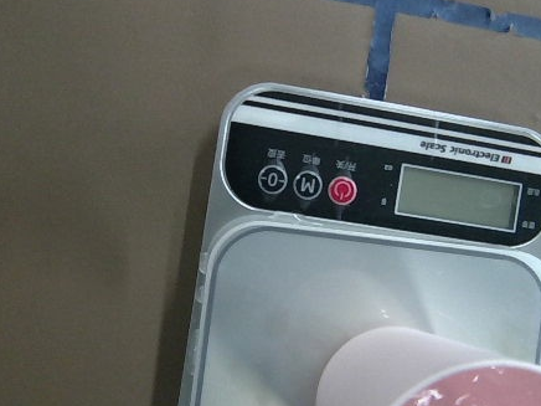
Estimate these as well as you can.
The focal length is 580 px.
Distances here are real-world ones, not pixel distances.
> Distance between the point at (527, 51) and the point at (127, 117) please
~0.184 metres
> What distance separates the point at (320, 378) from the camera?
It's 0.223 metres away.
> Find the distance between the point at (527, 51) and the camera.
0.264 metres from the camera.
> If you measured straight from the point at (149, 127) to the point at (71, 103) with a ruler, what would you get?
I get 0.033 metres.
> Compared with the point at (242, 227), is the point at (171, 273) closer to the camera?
no
